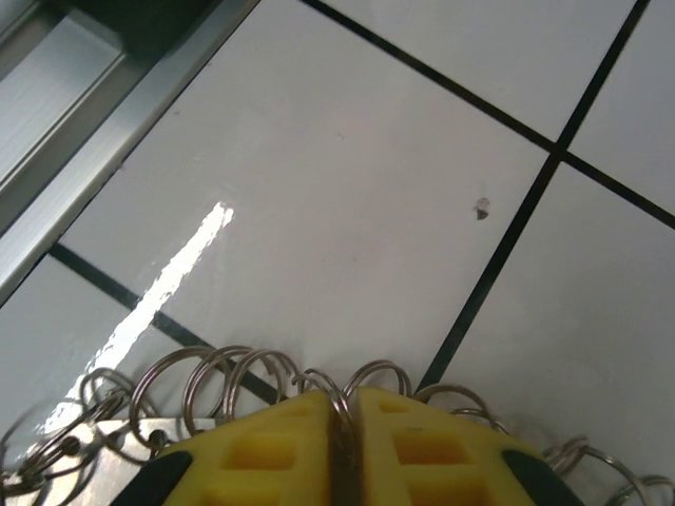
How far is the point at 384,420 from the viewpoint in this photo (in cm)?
7.4

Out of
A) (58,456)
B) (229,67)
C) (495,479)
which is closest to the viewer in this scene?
(495,479)

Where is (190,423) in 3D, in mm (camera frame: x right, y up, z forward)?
(-35, -39, 98)

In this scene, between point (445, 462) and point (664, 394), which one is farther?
point (664, 394)

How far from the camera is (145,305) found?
0.338ft

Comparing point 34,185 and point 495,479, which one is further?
point 34,185

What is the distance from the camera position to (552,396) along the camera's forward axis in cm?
10.5

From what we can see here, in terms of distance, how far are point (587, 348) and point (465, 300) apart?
3.5cm

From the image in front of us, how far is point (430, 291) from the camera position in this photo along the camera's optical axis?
0.109 metres

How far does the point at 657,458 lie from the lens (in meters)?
0.104

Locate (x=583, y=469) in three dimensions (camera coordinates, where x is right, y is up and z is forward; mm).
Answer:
(61, -52, 102)

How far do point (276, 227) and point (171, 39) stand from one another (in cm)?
6.4

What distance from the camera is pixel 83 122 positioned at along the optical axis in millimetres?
112

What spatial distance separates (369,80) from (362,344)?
7.5 cm

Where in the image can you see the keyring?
(253,364)

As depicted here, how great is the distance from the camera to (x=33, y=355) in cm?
9.9

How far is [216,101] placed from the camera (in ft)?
0.380
